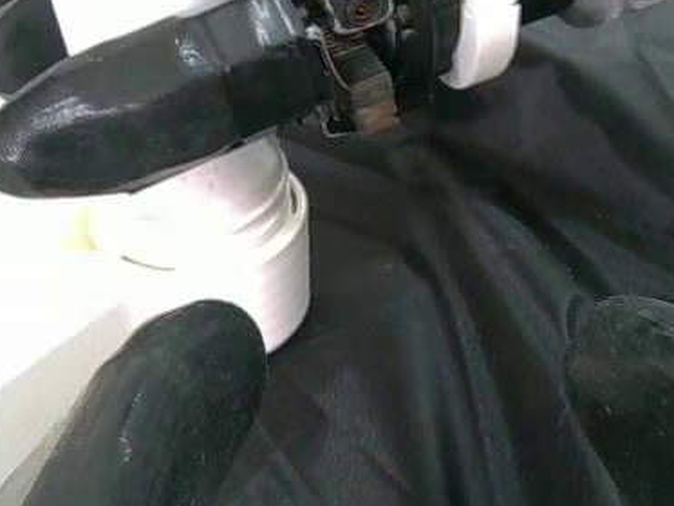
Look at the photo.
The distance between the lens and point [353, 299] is 22 cm.
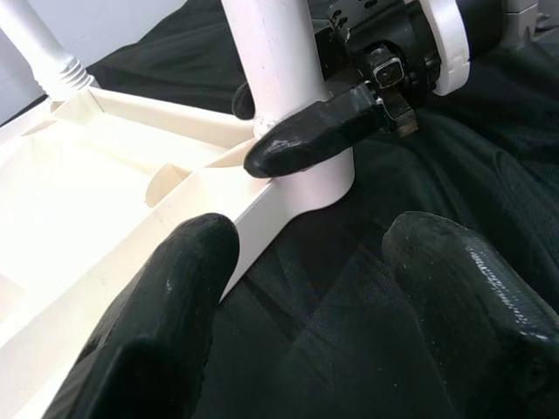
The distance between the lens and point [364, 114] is 15 cm.
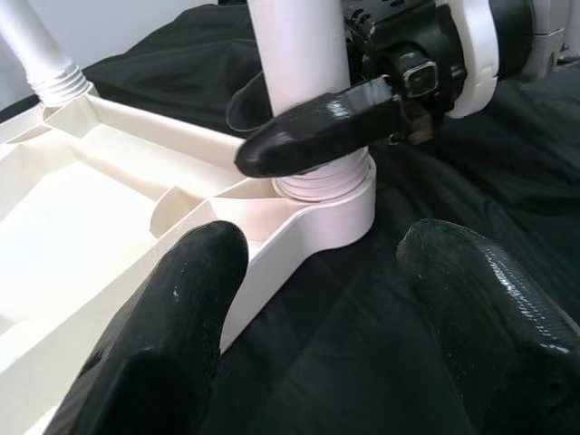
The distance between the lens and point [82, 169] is 32 cm.
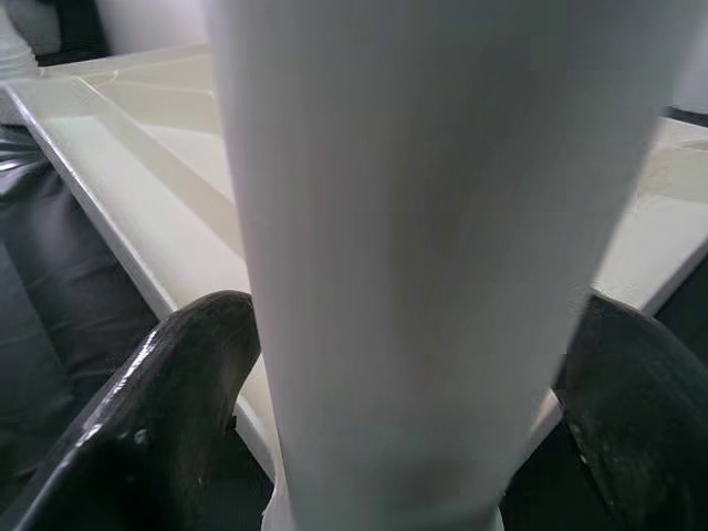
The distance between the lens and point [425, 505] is 7 cm.
